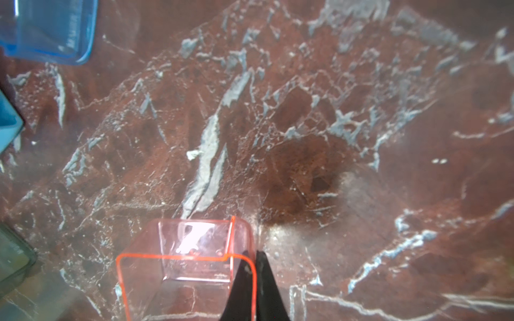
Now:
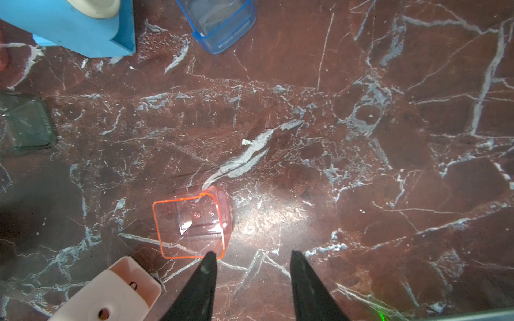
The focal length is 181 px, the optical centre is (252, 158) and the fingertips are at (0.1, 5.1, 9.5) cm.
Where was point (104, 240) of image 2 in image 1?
out of view
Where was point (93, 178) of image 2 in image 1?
[82, 275]
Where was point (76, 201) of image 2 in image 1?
[85, 302]
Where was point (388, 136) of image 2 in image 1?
out of view
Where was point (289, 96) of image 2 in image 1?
[208, 45]
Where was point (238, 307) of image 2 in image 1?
out of view
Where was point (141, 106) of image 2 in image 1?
[68, 179]
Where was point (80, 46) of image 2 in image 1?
out of view
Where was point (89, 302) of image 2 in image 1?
out of view
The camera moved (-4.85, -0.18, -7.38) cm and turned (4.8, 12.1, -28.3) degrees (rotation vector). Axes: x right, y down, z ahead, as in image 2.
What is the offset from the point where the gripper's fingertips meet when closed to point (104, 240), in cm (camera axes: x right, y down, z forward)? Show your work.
Match in image 1: out of view, so can't triangulate
Depth by eye ≈ 20.3 cm
Right of the camera ≈ -16.7 cm
Down from the camera ≈ 8.7 cm
Offset = (right, down, depth) - fingertips = (-16.7, 8.7, 20.3) - (0.1, 5.1, 9.5) = (-16.8, 3.6, 10.8) cm
If I closed now, would that point be between the fingertips? no
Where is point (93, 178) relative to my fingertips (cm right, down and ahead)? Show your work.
Match in image 1: (82, 275)
Lens distortion: small
Corrected for the turn = (82, 275) rotated by (-4.8, -12.1, 28.3) degrees = (-81, 195)
Parallax in x = -81 - 93 = -174 px
Pixels from centre = -81 - 252 = -333 px
Depth = (focal length × move right - pixels from centre × move ahead) / parallax = (181 × (-4.85) - (-333) × (-7.38)) / (-174) = (-877.85 - 2457.54) / (-174) = -3335.39 / (-174) = 19.2 cm
Right of the camera ≈ -17.0 cm
Down from the camera ≈ 2.0 cm
Offset = (right, down, depth) - fingertips = (-17.0, 2.0, 19.2) - (0.1, 5.1, 9.5) = (-17.1, -3.1, 9.7) cm
If I closed now, would that point be between the fingertips? no
